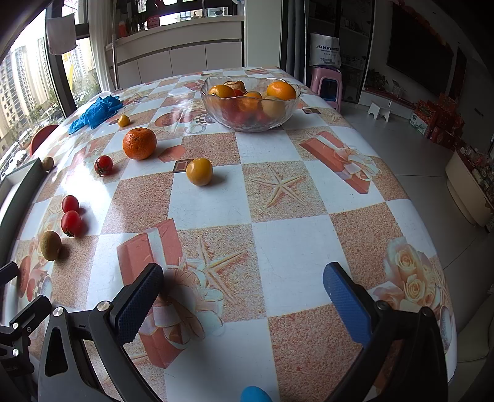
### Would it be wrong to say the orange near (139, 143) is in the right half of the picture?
Yes

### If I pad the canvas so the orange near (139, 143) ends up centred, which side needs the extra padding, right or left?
Left

